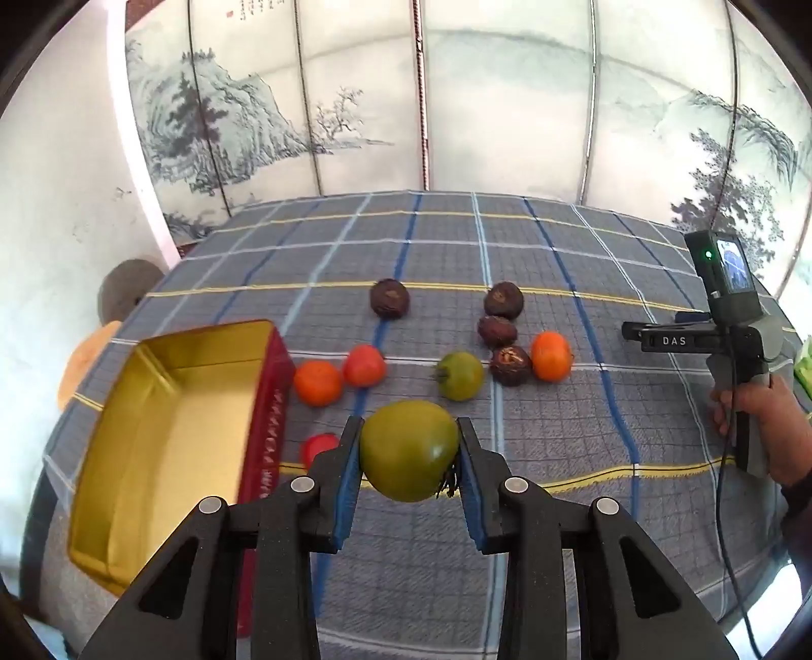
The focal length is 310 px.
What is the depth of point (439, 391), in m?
0.240
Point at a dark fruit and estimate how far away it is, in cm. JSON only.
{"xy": [503, 301], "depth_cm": 28.0}
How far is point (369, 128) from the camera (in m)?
0.819
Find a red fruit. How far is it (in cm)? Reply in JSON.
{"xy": [317, 440], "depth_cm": 19.0}
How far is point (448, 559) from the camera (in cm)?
15.1
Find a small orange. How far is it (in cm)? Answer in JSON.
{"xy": [317, 381], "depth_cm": 22.1}
